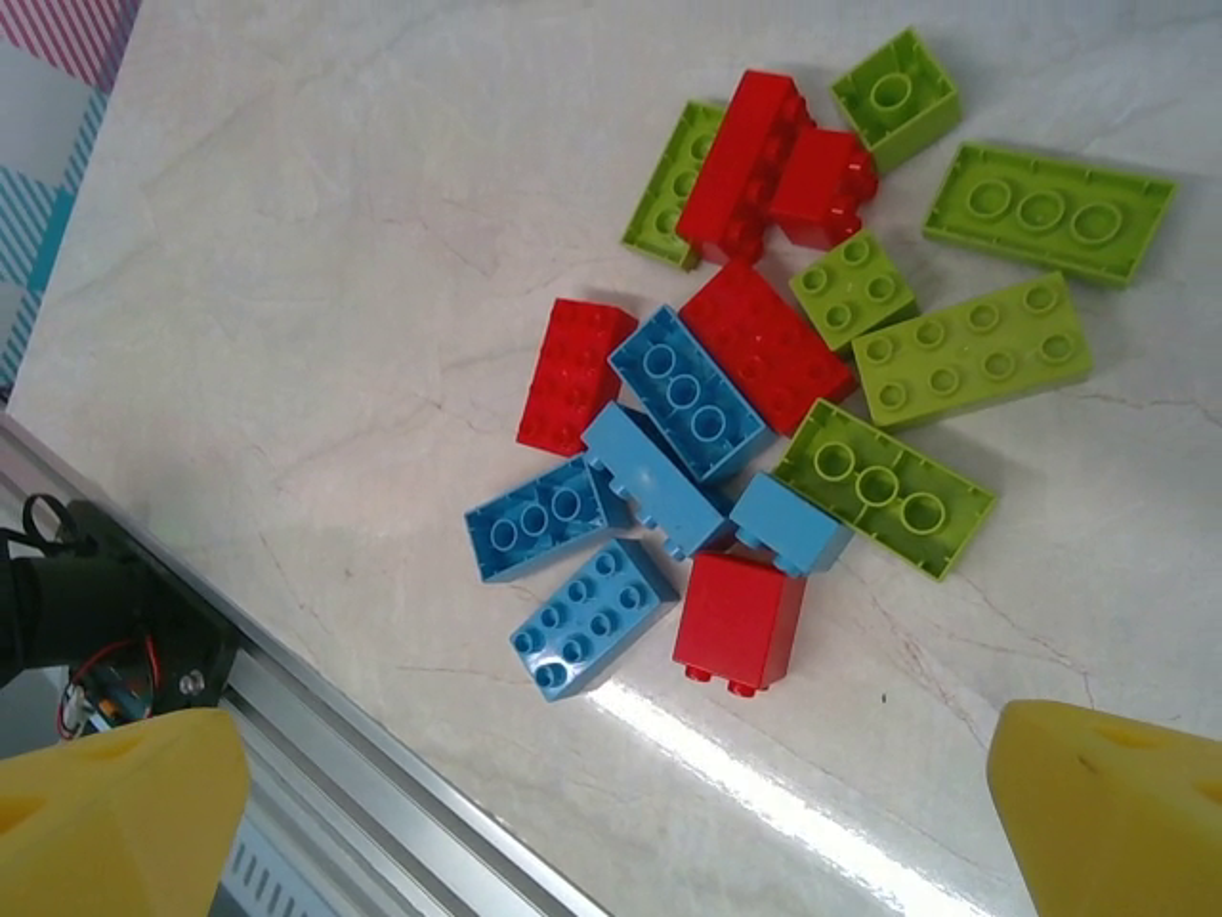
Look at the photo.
Q: Pushing it away from the image centre, which direction does the lime green brick at column 905, row 501 go: left or right?
A: right
Q: When the lime green brick at column 905, row 501 is spotted before the blue brick at column 613, row 600 during a straight side-to-side glance across the photo, toward which side, left or right, is the glance moving?
A: left
